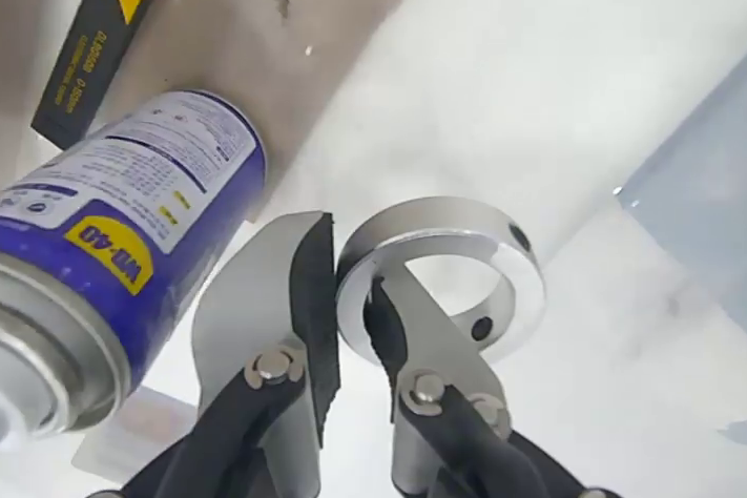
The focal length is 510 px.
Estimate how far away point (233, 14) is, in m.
0.140
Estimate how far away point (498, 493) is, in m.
0.073
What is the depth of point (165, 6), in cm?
14.0
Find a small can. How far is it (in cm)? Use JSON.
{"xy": [34, 313], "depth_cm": 7.7}
